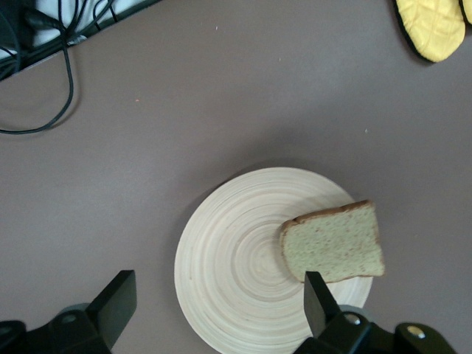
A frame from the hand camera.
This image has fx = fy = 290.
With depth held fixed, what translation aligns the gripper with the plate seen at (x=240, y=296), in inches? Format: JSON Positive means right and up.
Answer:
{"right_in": 0.5, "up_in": -5.7}
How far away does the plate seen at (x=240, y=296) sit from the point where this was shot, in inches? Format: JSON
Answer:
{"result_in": 17.5}
